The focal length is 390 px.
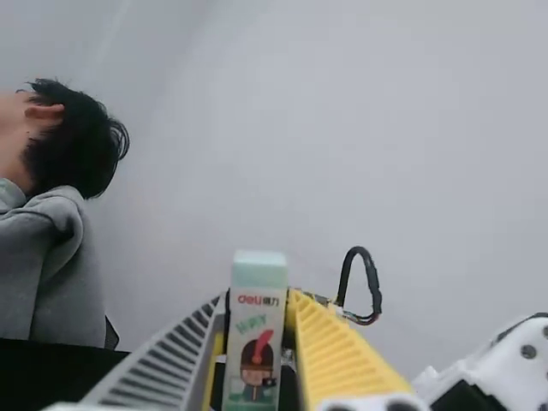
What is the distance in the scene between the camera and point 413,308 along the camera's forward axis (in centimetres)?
66.4

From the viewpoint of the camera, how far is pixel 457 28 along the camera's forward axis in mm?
695

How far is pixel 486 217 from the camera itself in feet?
2.060

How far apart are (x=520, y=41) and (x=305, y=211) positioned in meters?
0.467

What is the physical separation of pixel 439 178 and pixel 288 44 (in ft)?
1.461

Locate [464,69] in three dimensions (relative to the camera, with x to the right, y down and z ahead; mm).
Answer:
(348, -228, 679)

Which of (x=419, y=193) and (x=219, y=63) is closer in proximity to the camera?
(x=419, y=193)

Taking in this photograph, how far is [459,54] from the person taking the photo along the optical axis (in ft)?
2.254

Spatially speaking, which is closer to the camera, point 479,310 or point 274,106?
point 479,310

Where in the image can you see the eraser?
(255, 330)

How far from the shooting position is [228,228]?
0.880 m

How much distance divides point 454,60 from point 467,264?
0.355 meters

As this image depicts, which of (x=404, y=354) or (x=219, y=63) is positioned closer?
(x=404, y=354)

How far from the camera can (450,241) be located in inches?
25.62

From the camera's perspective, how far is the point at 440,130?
0.685 metres

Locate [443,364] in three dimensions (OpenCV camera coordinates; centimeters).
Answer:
(28.8, 26.1, 62.6)

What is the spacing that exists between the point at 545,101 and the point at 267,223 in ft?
1.731

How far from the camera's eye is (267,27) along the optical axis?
0.908 m
